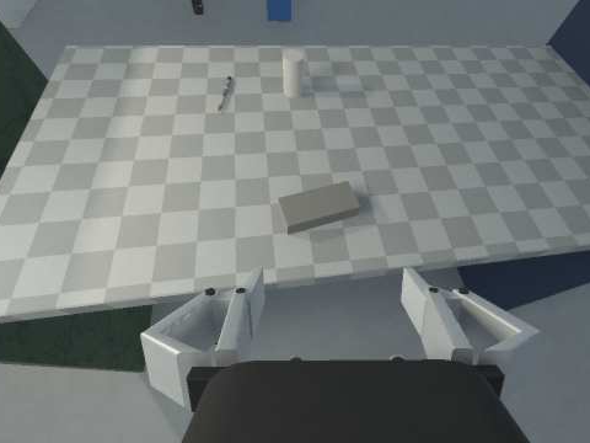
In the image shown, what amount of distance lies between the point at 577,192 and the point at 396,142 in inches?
12.06

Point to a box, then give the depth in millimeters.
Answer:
(317, 207), 380 millimeters

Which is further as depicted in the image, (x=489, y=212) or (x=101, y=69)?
(x=101, y=69)

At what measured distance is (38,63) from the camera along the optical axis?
171.0 centimetres

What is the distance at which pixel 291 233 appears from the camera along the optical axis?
1.264 feet

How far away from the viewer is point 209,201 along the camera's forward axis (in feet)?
1.358

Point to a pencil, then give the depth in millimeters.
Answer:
(224,92), 520 millimeters

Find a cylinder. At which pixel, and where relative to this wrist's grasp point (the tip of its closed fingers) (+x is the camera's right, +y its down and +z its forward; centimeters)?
[293,73], offset (-2.4, -29.2, 31.4)

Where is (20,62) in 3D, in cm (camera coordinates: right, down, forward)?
(-52.1, -30.5, 59.4)

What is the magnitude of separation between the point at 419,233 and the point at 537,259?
61.3cm

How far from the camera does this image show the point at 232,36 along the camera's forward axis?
1902 millimetres

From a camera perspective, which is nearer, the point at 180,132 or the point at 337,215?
the point at 337,215

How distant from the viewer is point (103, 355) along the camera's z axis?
75.5 centimetres

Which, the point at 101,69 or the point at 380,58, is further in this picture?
the point at 380,58

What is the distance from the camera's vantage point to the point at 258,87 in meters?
0.540

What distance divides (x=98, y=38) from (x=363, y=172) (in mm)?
2169

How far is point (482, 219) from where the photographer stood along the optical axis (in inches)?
15.71

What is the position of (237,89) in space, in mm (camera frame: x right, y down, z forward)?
(-102, -245, 537)

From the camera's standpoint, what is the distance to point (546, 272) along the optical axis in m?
0.707

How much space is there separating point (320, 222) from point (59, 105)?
0.480 metres
